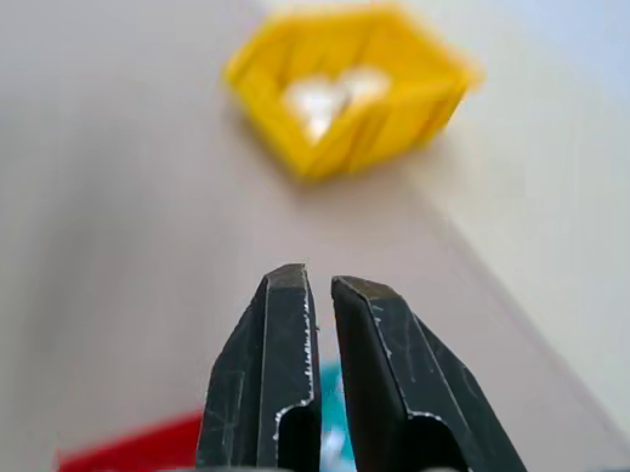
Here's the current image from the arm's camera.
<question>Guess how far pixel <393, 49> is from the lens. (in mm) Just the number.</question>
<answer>443</answer>
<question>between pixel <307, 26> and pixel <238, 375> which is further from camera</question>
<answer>pixel <307, 26></answer>
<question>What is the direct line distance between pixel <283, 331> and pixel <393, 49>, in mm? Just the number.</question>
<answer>424</answer>
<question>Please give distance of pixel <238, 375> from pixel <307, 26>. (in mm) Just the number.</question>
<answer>374</answer>
